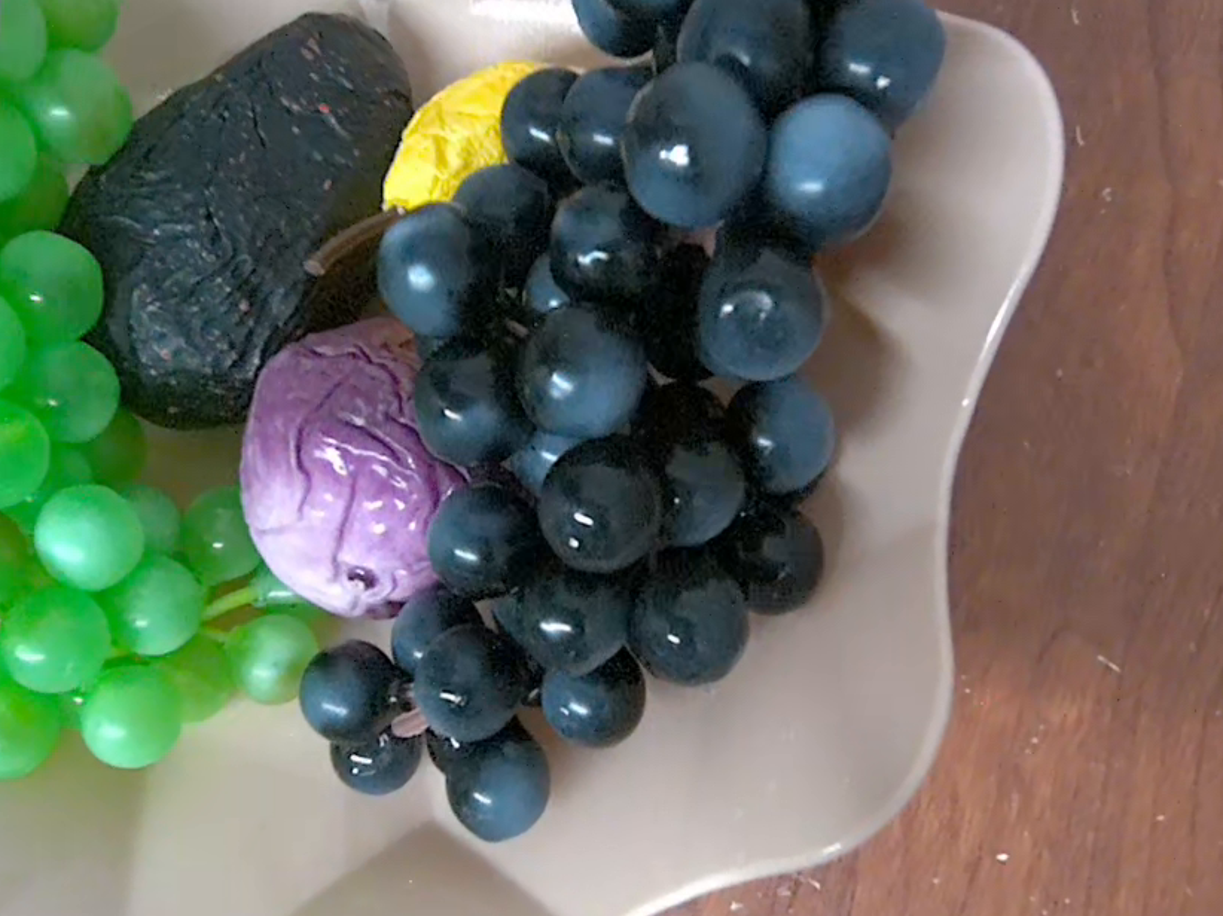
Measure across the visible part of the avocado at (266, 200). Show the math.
Physical size ≈ 8.1 cm
Edges: (103, 349), (407, 73)
Size in the image = √((407 − 103)² + (349 − 73)²) = 411 px
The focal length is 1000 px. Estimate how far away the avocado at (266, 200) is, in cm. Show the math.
Distance = focal length × physical size ÷ size in the image = 1000 × 8.1 ÷ 411 = 19.7 cm
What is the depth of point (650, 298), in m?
0.14
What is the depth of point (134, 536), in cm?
18.8
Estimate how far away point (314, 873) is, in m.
0.19
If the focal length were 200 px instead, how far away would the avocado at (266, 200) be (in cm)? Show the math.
Distance = focal length × physical size ÷ size in the image = 200 × 8.1 ÷ 411 = 3.9 cm
